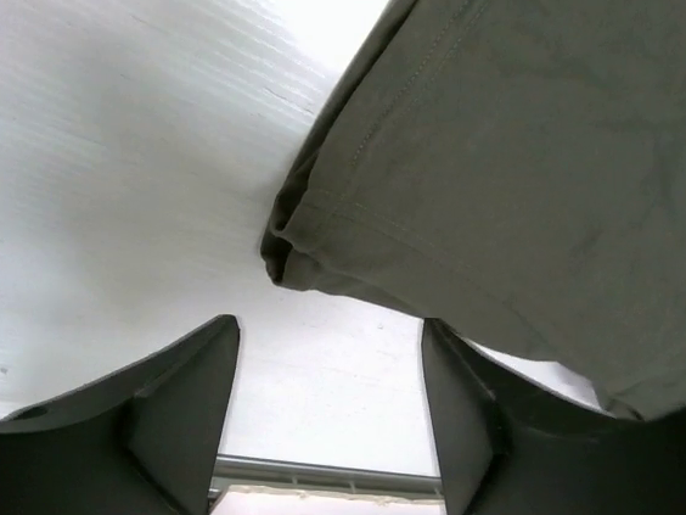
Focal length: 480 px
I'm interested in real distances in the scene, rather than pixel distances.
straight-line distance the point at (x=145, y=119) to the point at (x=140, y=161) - 0.6 inches
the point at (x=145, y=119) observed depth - 6.7 inches
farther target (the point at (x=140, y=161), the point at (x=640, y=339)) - the point at (x=640, y=339)
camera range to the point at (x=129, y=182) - 7.2 inches
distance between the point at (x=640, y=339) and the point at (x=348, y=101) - 9.5 inches
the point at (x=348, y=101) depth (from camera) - 7.0 inches
